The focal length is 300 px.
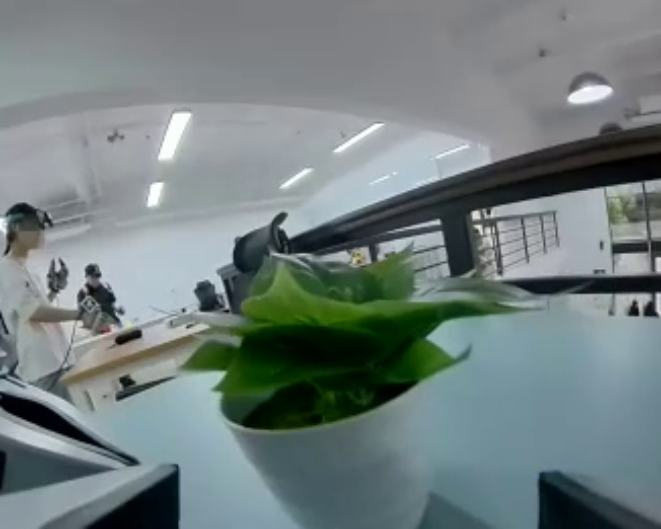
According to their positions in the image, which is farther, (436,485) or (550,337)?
(550,337)

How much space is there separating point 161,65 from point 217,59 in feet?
1.338

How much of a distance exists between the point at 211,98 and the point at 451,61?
328.5 centimetres

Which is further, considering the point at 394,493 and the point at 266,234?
the point at 266,234

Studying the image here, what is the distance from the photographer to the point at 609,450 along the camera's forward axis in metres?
0.130

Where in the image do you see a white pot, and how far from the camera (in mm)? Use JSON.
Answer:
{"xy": [343, 467], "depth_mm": 101}

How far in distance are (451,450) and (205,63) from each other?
8.164 feet

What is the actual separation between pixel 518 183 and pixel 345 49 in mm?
2842

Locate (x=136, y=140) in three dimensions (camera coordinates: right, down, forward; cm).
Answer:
(-304.0, -205.2, 441.4)

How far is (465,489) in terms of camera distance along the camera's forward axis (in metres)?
0.144

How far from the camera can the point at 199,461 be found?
0.783ft

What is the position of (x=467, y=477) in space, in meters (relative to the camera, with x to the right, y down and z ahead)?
(0.089, 0.135, 0.155)

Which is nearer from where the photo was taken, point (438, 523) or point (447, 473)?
point (438, 523)

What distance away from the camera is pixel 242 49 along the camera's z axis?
2.065 meters

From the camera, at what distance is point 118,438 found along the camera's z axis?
31.2cm

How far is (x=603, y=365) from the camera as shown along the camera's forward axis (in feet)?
0.763

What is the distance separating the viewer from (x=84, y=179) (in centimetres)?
462.4

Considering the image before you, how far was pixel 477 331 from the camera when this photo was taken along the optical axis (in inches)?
16.97
